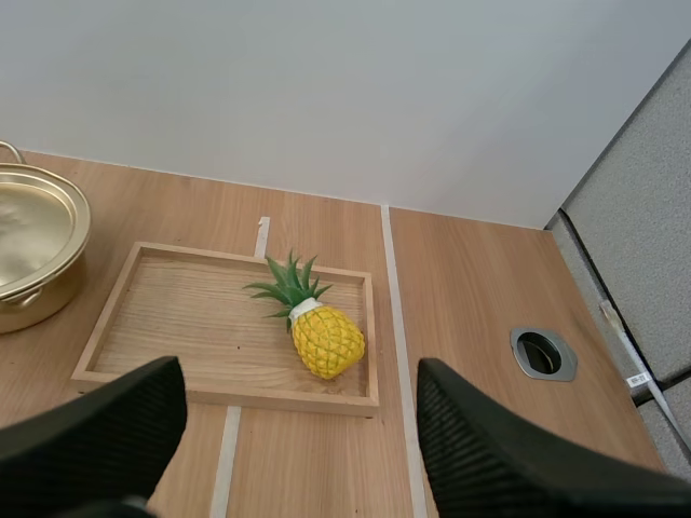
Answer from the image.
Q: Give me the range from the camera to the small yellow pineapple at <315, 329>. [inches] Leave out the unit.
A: 14.7
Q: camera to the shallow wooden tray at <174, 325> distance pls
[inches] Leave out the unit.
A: 16.0
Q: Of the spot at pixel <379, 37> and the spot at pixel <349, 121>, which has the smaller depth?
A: spot at pixel <379, 37>
